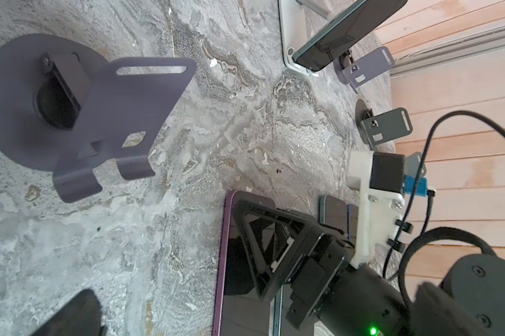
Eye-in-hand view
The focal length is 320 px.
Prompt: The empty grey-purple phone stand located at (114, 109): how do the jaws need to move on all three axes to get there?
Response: Left by 6.8 cm, up by 2.2 cm and forward by 8.4 cm

